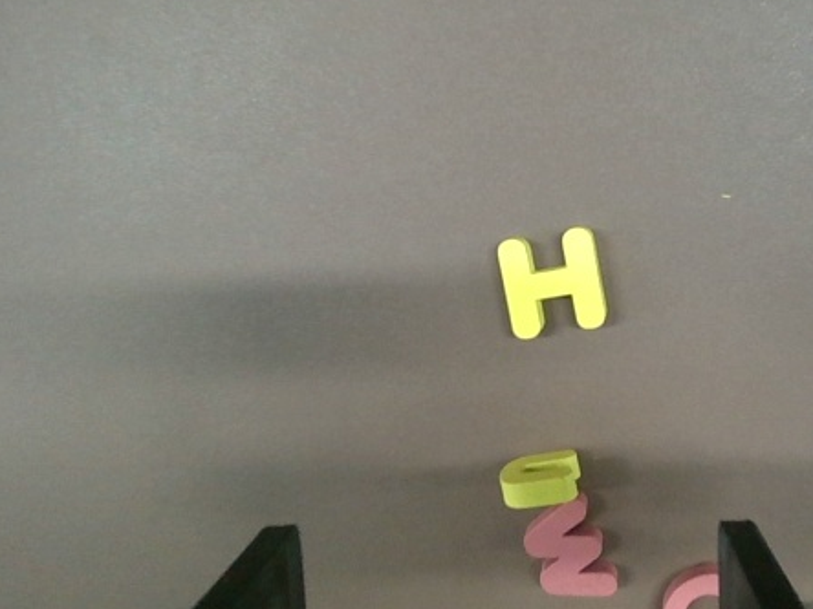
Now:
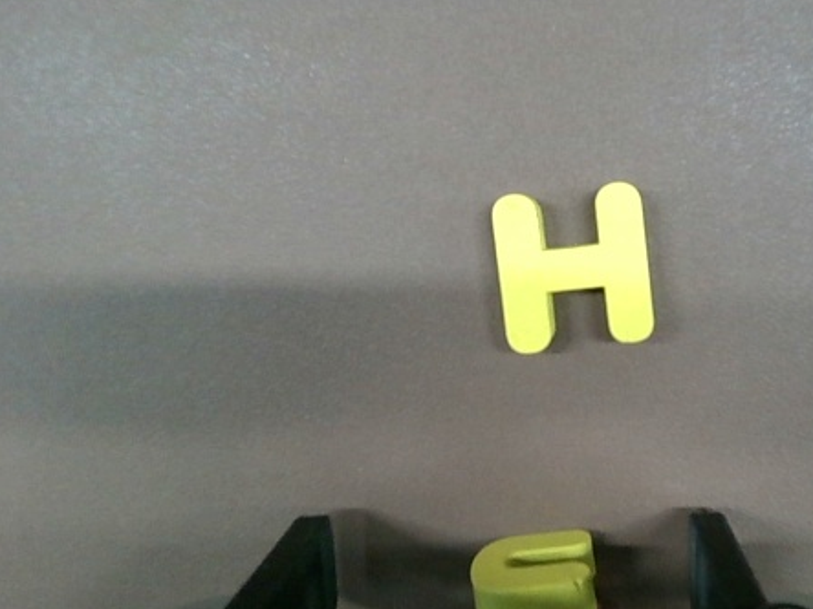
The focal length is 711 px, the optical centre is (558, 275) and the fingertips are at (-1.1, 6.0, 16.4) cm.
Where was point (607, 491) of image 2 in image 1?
[585, 421]
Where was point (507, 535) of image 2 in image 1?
[519, 452]
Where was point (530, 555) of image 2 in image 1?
[536, 465]
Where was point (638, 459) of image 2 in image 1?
[603, 402]
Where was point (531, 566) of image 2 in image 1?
[537, 471]
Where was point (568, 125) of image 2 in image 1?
[543, 187]
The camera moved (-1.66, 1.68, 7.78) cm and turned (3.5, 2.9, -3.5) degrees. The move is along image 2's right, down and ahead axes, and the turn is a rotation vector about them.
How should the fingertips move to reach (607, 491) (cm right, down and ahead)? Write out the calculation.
In image 1: (585, 421)
Lens distortion: small
Corrected for the turn = (585, 421) rotated by (-3.5, -2.9, 3.5) degrees = (539, 467)
Parallax in x = 539 - 607 = -68 px
Pixels from centre = 539 - 558 = -19 px
Depth = (focal length · move right - pixels from centre · move ahead) / parallax = (711 · (-1.66) - (-19) · 7.78) / (-68) = (-1180.26 - (-147.82)) / (-68) = -1032.44 / (-68) = 15.2 cm
Right of the camera = (x - centre x) · depth / focal length = (607 - 558) · 15.2 / 711 = 1.0 cm
Down from the camera = (y - centre y) · depth / focal length = (491 - 275) · 15.2 / 711 = 4.6 cm
Offset = (right, down, depth) - fingertips = (1.0, 4.6, 15.2) - (-1.1, 6.0, 16.4) = (2.1, -1.4, -1.2) cm
If I closed now, would that point be between the fingertips? maybe
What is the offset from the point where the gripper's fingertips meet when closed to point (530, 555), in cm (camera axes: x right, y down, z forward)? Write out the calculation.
In image 1: (536, 465)
Lens distortion: small
Corrected for the turn = (536, 465) rotated by (-3.5, -2.9, 3.5) degrees = (486, 510)
Parallax in y = 510 - 555 = -45 px
Pixels from centre = 510 - 275 = 235 px
Depth = (focal length · move down - pixels from centre · move ahead) / parallax = (711 · 1.68 - 235 · 7.78) / (-45) = (1194.48 - 1828.3) / (-45) = -633.82 / (-45) = 14.1 cm
Right of the camera = (x - centre x) · depth / focal length = (530 - 558) · 14.1 / 711 = -0.6 cm
Down from the camera = (y - centre y) · depth / focal length = (555 - 275) · 14.1 / 711 = 5.6 cm
Offset = (right, down, depth) - fingertips = (-0.6, 5.6, 14.1) - (-1.1, 6.0, 16.4) = (0.5, -0.4, -2.3) cm
If I closed now, would that point be between the fingertips? yes
